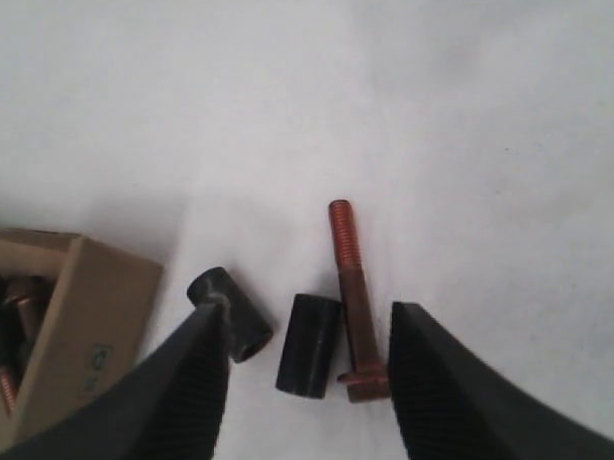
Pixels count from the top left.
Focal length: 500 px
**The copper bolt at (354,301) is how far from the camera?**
around 0.187 m

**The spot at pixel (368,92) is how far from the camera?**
around 0.219 m

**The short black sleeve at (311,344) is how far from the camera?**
around 0.182 m

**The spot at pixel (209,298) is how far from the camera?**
around 0.195 m

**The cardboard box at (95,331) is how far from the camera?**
around 0.181 m

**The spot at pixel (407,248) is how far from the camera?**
around 0.198 m

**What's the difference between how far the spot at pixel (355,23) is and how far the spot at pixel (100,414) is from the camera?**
around 0.156 m

